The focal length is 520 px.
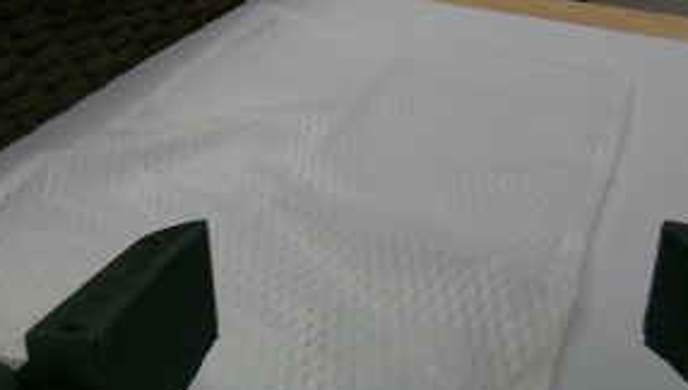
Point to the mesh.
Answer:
[381,222]

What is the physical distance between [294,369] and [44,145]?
0.217m

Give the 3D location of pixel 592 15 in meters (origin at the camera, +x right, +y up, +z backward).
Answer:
(0.210, 0.151, -0.429)

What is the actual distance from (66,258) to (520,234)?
20.3 cm

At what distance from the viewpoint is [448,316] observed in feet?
0.656

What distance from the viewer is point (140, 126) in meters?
0.318

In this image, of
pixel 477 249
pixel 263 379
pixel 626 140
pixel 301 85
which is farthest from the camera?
pixel 301 85

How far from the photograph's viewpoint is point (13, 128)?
316 mm

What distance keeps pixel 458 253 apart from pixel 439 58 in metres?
0.176

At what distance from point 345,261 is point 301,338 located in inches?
1.59

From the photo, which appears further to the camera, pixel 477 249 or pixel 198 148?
pixel 198 148

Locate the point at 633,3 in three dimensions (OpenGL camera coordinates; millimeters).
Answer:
(1014, 669, -1766)

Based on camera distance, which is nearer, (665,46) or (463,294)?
(463,294)

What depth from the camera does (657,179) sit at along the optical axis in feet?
0.817

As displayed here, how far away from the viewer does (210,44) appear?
0.396 m

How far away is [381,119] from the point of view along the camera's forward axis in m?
0.304

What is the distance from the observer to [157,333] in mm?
79

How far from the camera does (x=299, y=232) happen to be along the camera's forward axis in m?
0.241
